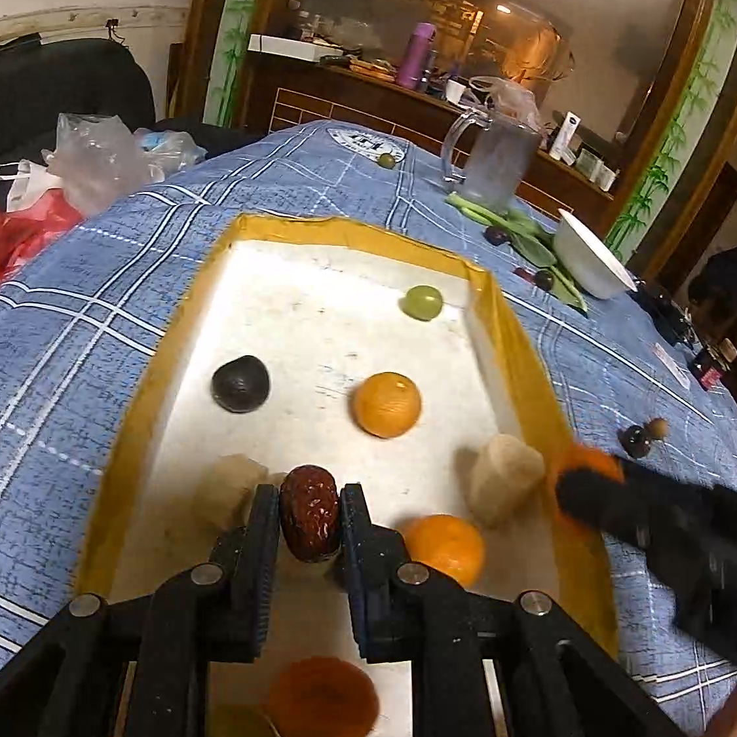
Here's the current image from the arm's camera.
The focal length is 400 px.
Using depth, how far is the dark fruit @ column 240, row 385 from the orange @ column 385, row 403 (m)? 0.067 m
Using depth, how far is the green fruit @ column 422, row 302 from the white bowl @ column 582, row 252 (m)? 0.300 m
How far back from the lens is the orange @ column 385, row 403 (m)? 0.185 m
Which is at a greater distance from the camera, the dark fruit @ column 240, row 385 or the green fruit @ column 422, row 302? The green fruit
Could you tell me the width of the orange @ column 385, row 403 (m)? 0.033 m
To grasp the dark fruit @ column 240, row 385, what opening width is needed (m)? 0.027 m
